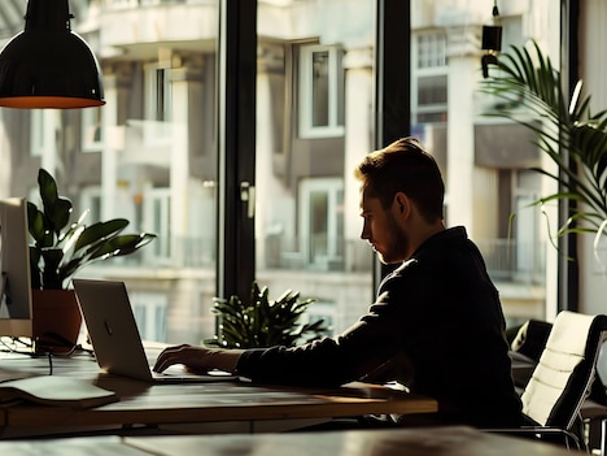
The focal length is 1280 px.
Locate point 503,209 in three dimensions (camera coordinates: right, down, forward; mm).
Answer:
(953, -86, 6105)

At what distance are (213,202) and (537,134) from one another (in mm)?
1845

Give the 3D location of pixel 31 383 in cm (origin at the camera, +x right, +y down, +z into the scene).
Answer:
(-55, 32, 260)

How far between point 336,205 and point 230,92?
712mm

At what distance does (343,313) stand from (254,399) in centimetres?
298

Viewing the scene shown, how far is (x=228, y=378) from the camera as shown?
9.79 feet

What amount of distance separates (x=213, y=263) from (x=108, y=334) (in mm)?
2237

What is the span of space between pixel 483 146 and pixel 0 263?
122 inches

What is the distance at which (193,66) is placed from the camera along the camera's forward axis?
5.16 metres

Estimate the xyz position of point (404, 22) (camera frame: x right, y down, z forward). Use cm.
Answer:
(44, -91, 568)

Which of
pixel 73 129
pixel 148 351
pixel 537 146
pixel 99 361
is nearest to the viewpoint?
pixel 99 361

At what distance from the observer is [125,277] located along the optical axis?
5085 mm

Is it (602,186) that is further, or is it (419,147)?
(602,186)

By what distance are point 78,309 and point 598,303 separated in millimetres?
3262

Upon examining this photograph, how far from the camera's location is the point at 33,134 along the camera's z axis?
4864 mm

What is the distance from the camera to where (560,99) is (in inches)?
229

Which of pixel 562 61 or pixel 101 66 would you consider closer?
pixel 101 66

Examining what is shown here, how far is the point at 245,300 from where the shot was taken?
5.24m

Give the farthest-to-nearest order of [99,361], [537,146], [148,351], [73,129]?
[537,146], [73,129], [148,351], [99,361]

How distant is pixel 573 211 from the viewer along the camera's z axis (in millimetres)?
6299

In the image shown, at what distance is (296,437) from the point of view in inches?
70.1

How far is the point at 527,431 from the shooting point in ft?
9.17
